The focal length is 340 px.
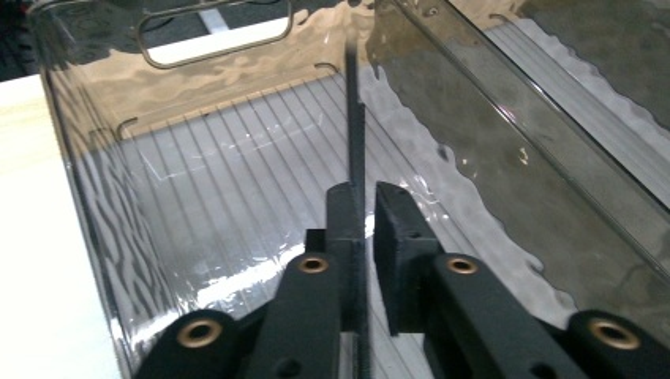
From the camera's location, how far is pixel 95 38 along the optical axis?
0.533ft

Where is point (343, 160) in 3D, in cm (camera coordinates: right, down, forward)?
(0.5, -1.8, 20.8)

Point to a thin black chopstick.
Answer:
(353, 119)

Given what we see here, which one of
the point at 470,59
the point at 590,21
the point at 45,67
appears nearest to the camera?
the point at 45,67

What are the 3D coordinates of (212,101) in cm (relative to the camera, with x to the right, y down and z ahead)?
(-7.8, -5.6, 21.6)

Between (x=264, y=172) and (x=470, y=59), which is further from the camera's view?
(x=264, y=172)

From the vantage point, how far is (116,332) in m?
0.087

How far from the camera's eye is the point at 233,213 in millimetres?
183

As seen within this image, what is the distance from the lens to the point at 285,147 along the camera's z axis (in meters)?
0.207

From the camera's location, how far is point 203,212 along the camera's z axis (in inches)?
7.16

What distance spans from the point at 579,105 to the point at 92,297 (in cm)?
33.7

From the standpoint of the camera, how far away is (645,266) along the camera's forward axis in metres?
0.115

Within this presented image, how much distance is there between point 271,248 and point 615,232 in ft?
0.474

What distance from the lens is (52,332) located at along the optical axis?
0.489ft

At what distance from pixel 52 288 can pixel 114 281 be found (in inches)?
3.67

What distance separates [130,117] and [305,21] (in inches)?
4.70

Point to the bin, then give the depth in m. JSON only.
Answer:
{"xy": [101, 237], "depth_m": 0.102}

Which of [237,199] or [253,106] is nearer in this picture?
[237,199]

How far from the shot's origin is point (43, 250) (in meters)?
0.165
